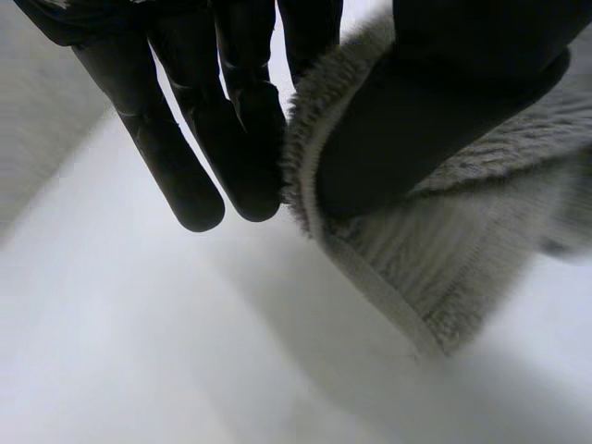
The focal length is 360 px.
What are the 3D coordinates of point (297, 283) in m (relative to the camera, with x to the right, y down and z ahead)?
(0.000, 0.037, 0.232)

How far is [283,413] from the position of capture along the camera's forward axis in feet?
0.650

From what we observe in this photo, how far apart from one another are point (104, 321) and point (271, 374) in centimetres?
18.2

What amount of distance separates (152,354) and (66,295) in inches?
6.69

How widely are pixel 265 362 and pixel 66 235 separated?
0.352 metres

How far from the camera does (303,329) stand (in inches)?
8.44

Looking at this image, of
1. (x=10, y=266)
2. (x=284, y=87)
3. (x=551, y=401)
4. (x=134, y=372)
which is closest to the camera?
(x=551, y=401)

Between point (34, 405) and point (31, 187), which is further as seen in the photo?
point (31, 187)

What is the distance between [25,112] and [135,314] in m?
0.422

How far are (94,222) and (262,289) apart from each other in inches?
10.92

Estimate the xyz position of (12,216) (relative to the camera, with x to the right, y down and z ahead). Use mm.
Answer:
(-441, -13, 558)

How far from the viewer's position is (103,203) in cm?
42.9

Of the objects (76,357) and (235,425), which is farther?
(76,357)

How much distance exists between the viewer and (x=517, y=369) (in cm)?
17.2

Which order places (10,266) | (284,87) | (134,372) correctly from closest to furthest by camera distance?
(134,372) < (284,87) < (10,266)

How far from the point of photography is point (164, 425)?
224 mm

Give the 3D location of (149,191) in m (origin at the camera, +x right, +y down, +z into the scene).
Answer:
(-0.158, -0.036, 0.387)

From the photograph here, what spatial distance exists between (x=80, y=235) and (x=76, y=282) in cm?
7.2

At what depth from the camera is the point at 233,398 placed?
0.213m

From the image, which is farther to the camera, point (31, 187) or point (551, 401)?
point (31, 187)

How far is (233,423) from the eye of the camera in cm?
20.6

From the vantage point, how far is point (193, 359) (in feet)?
0.786

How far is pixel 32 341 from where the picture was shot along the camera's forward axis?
0.357 metres
